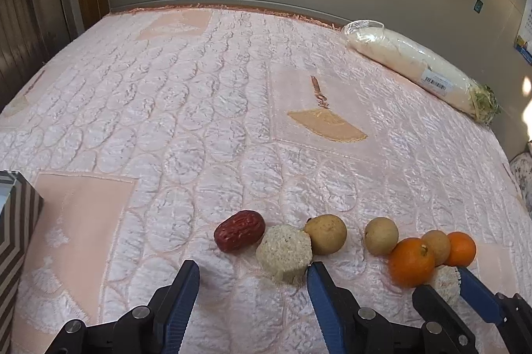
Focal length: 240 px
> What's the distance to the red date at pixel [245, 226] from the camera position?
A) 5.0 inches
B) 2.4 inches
A
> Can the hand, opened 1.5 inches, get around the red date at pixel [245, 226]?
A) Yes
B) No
A
